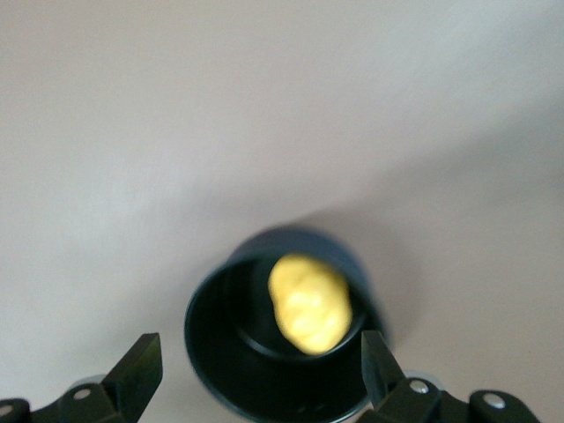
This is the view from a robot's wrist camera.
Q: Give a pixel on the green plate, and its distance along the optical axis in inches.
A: This image doesn't seem to have a green plate in it.
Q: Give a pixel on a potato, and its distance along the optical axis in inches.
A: (310,302), 11.5 inches
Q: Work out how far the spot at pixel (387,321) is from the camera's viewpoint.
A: 14.0 inches.
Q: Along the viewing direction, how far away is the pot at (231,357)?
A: Depth: 13.4 inches.
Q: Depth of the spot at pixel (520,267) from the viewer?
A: Close to 12.6 inches.
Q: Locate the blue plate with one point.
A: I don't see the blue plate anywhere in the frame.
